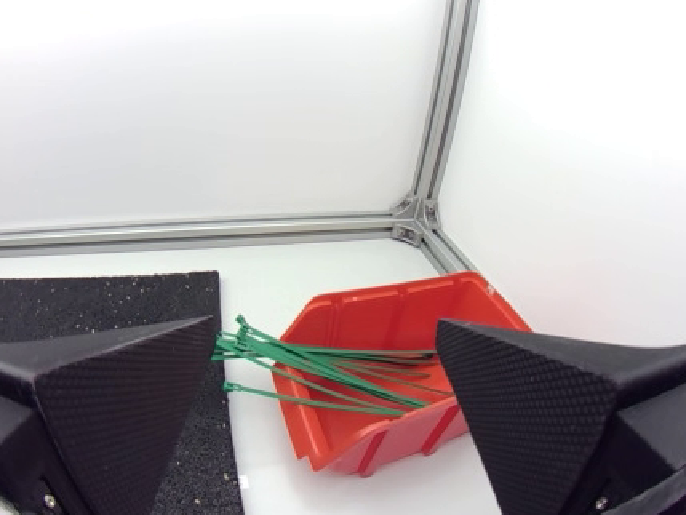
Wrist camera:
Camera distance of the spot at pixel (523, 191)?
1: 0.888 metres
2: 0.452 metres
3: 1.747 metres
2: 0.452 metres
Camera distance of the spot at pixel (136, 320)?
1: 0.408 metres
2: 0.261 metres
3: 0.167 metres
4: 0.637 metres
1: 0.408 metres
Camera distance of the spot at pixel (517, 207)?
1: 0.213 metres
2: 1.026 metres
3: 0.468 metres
3: 0.468 metres
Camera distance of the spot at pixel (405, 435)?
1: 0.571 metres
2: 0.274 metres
2: 0.274 metres
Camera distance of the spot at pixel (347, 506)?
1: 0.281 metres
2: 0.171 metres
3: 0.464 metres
1: 0.281 metres
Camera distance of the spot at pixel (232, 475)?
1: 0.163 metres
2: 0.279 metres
2: 0.279 metres
